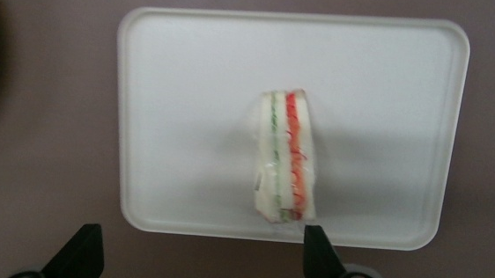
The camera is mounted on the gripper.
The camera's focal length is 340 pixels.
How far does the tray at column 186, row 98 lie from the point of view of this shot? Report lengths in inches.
15.5 in.

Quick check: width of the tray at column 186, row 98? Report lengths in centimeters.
roughly 26.7 cm

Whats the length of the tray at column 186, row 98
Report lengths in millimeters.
I'd put the tray at column 186, row 98 at 385 mm.

